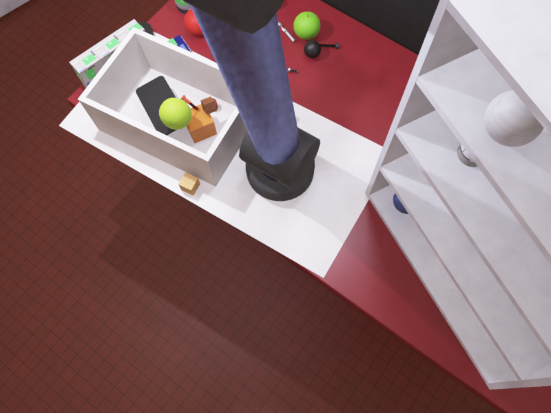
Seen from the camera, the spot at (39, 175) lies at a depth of 1.878 m.
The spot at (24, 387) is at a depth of 1.607 m.
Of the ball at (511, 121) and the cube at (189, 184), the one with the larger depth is the cube.
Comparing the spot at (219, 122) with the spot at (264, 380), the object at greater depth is the spot at (264, 380).
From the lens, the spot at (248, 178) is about 1.030 m away.
